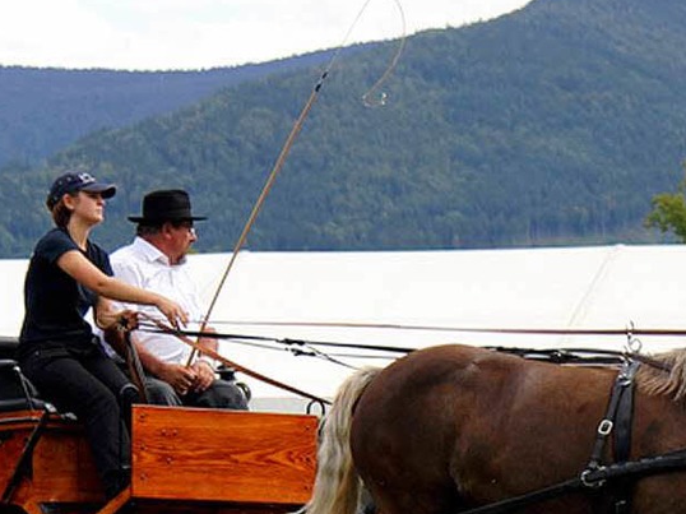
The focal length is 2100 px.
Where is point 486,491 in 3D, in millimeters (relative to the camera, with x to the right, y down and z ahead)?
(571, 935, 8354)

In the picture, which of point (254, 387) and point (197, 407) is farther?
point (254, 387)

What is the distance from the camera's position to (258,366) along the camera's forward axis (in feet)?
62.9

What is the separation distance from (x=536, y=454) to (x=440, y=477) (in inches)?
19.1

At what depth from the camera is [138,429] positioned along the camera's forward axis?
835 cm

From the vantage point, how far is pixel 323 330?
2091 centimetres

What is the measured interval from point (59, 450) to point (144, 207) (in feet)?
4.17

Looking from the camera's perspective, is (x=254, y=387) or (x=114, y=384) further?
(x=254, y=387)

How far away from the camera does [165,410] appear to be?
8.39m

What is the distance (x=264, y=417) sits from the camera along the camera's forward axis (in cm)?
866

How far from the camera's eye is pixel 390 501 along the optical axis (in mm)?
8664

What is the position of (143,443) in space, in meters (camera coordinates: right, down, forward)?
(-0.79, 0.74, 8.36)

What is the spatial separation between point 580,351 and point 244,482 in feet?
6.24

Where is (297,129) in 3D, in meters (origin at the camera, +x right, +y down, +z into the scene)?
(-0.19, -0.55, 9.07)

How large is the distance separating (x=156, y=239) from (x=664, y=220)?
47.9 meters

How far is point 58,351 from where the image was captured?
28.4 ft

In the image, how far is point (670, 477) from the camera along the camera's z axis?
790 cm

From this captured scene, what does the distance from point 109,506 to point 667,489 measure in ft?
7.48

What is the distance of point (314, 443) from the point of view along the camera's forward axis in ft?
29.1

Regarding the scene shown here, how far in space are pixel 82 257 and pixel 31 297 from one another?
393 mm
